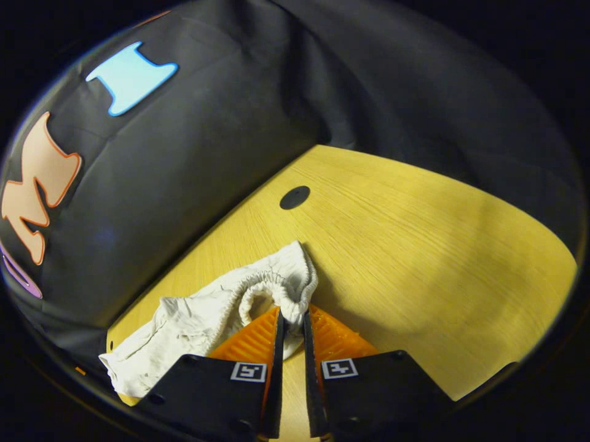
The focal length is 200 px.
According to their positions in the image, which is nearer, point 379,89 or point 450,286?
point 450,286

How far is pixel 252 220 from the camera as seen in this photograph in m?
0.342

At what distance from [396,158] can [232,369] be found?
2.135 feet

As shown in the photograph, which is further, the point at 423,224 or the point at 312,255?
the point at 312,255

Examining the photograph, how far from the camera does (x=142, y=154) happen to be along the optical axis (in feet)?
0.914

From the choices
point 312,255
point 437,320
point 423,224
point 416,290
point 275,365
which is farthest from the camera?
point 312,255

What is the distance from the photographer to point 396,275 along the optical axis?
148 mm

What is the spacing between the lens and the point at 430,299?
0.116 meters

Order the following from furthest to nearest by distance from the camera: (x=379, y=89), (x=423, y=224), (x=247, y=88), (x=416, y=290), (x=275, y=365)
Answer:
1. (x=379, y=89)
2. (x=247, y=88)
3. (x=423, y=224)
4. (x=416, y=290)
5. (x=275, y=365)

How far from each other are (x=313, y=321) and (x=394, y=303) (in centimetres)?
7.1

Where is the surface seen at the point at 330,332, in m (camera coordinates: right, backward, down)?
(0.021, -0.095, 0.072)

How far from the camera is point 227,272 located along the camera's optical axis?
270mm

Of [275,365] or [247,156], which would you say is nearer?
[275,365]

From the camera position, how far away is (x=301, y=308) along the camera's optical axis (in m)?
0.123

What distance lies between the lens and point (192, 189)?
36.3 cm

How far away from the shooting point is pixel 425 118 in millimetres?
350

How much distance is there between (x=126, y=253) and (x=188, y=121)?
36.3 centimetres

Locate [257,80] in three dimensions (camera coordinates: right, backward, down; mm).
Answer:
(-77, -315, -342)

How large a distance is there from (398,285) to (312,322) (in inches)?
3.30

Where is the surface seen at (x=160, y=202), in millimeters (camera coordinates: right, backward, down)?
(-276, -338, -46)

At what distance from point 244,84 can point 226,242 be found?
0.370m

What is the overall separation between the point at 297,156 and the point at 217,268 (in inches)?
12.99

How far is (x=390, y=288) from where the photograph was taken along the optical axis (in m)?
0.143
